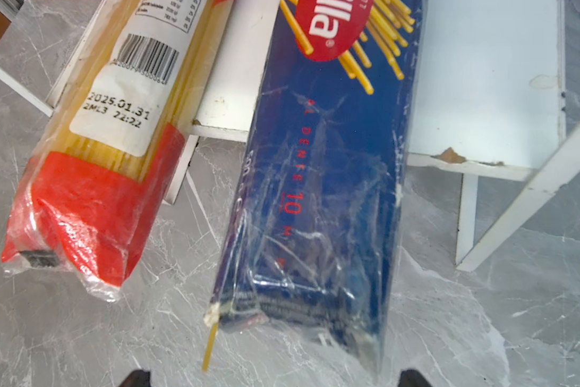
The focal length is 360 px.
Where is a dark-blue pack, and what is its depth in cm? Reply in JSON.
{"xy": [325, 184], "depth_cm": 11.9}
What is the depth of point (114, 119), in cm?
16.5
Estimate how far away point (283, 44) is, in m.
0.149
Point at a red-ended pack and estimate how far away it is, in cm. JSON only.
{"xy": [123, 57], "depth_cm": 17.6}
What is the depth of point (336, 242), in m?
0.111
